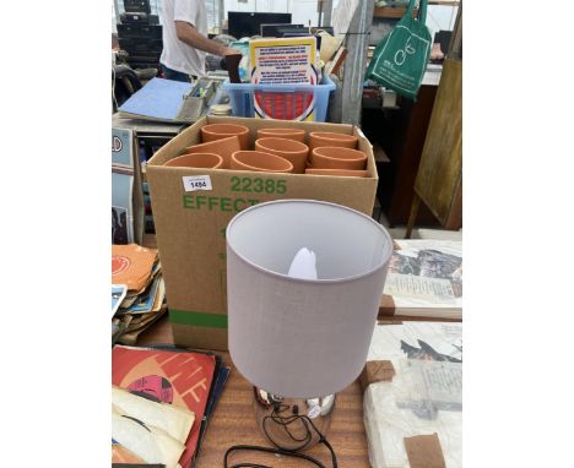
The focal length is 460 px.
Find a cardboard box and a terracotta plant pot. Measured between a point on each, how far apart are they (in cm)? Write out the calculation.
Cardboard box: pixel (211, 215), depth ~ 87.9 cm
Terracotta plant pot: pixel (260, 162), depth ~ 94.2 cm
Gap across the image ~ 14.3 cm
Depth gap = 94.2 - 87.9 = 6.3 cm
Straight-line distance = sqrt(gap across the image**2 + depth gap**2) = sqrt(14.3**2 + 6.3**2) = 15.6 cm
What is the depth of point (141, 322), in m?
1.035
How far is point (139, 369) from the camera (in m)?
0.937
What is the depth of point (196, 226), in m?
0.891
